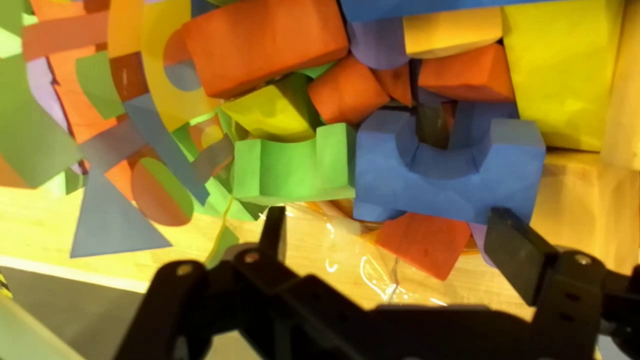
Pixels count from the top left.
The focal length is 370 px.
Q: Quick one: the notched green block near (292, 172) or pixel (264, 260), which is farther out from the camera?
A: the notched green block near (292, 172)
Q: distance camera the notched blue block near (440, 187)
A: 16.6 centimeters
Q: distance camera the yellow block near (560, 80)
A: 15.2 centimeters
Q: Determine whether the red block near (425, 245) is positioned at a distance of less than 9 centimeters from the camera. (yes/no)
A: no
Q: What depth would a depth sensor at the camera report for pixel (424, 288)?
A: 31.1 centimeters
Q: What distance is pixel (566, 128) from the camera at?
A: 16.3 centimeters
